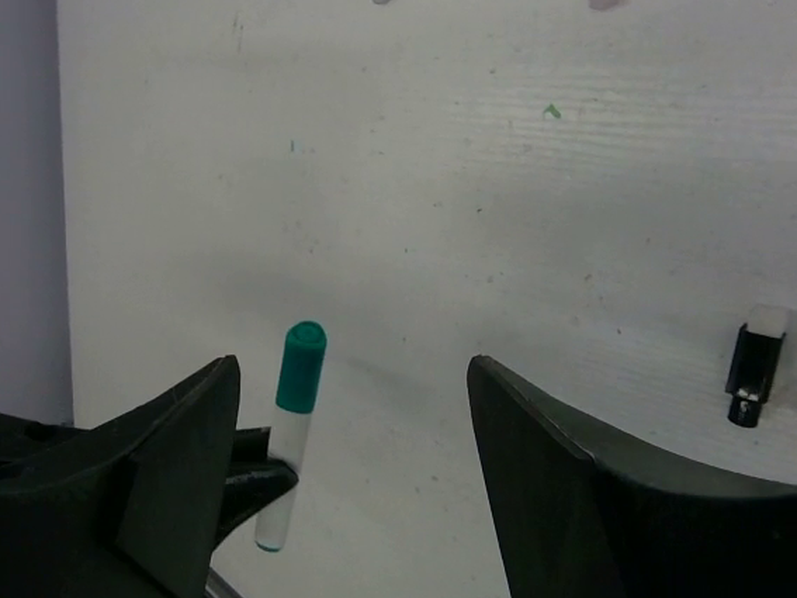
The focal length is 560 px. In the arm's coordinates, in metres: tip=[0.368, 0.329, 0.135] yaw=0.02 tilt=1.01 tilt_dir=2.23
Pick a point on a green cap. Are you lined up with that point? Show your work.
Green cap: pixel (305, 341)
Going straight down, the gripper lands at: (547, 294)
Offset right in the image ≈ -0.020 m
Offset up in the image ≈ -0.003 m
Image right, in the arm's axes = (cos(yaw), sin(yaw)) = (cos(0.02), sin(0.02)) = (1.000, 0.020)
Image up, in the arm's axes = (-sin(yaw), cos(yaw)) = (-0.020, 1.000)
Move = offset right × image right + offset up × image up = -0.020 × (1.000, 0.020) + (-0.003) × (-0.020, 1.000) = (-0.020, -0.003) m
Goal = tip + move = (0.368, 0.329) + (-0.020, -0.003) = (0.348, 0.326) m
Length of the move = √((-0.020)² + (-0.003)²) = 0.02022 m
Lined up (within 0.02 m)? 0.02022 ≥ 0.02, so no
